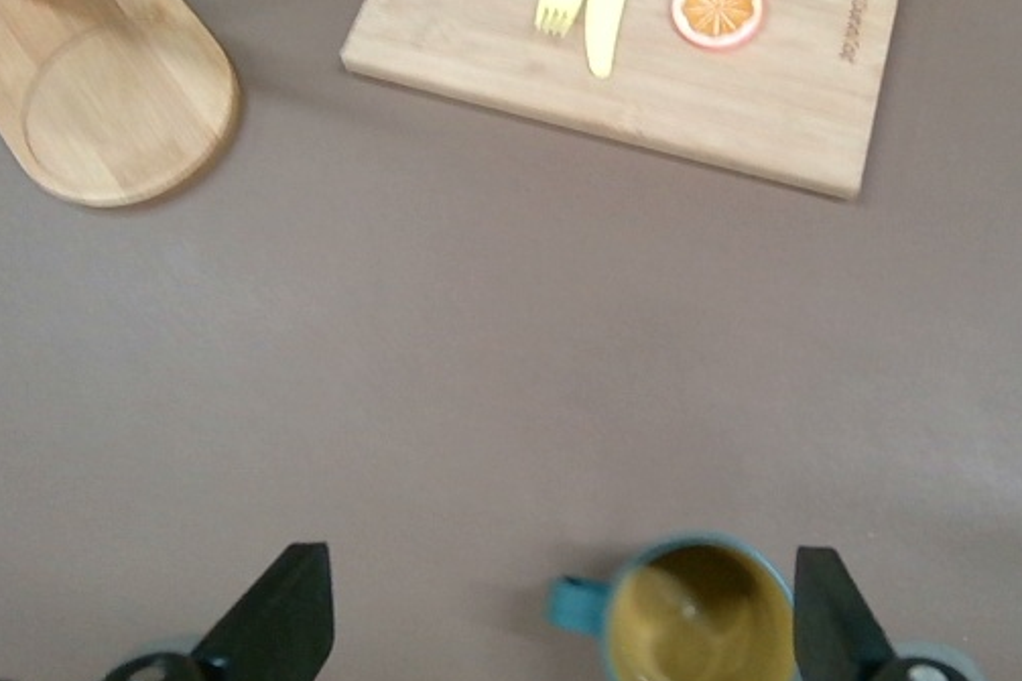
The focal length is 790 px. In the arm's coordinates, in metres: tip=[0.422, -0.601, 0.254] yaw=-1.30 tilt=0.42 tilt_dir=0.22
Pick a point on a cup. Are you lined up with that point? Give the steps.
Cup: at (699, 641)
Spot straight below the gripper: (586, 577)
Error right in the image ≈ 0.056 m
Error up in the image ≈ -0.031 m
Image right, in the arm's axes = (cos(yaw), sin(yaw)) = (cos(-1.30), sin(-1.30)) = (0.267, -0.964)
Image up, in the arm's axes = (-sin(yaw), cos(yaw)) = (0.964, 0.267)
Move = error right * image right + error up * image up = 0.056 * (0.267, -0.964) + (-0.031) * (0.964, 0.267) = (-0.015, -0.062) m
Goal = tip + move = (0.422, -0.601) + (-0.015, -0.062) = (0.407, -0.663) m
Distance to move = sqrt((-0.015)^2 + (-0.062)^2) = 0.064 m
Lined up (within 0.02 m)? 0.064 >= 0.02, so no
